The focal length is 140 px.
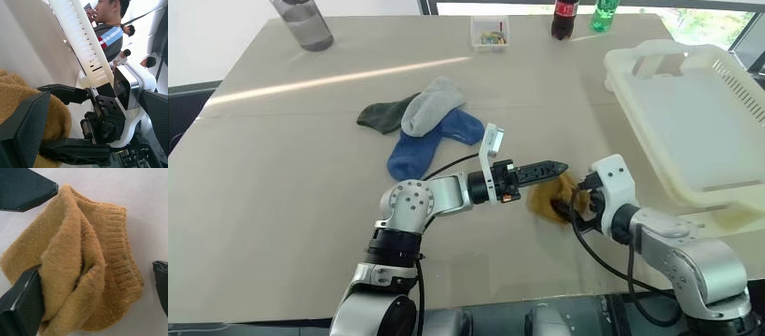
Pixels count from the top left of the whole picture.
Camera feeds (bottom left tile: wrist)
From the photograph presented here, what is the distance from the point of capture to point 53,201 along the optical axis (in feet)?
0.286

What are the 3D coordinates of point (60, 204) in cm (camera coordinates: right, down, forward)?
(-1.4, -2.9, 8.4)

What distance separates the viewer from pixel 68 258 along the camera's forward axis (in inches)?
2.66

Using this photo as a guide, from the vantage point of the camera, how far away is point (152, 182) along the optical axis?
13.7cm

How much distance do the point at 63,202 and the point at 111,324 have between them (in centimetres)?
8.0

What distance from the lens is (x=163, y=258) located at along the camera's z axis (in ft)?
0.343

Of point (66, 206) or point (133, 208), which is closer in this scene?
point (66, 206)

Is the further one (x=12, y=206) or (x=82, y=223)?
(x=12, y=206)

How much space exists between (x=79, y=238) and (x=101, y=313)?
0.049 metres

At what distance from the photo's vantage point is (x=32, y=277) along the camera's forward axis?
0.228 ft

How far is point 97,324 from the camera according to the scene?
0.084m

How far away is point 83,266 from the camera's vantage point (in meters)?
0.073

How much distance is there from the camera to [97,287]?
0.067 meters

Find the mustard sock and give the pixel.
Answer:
(84, 273)

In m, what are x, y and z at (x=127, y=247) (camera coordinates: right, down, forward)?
(0.032, -0.003, 0.100)

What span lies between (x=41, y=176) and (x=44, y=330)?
96 mm

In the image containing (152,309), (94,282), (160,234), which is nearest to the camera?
(94,282)
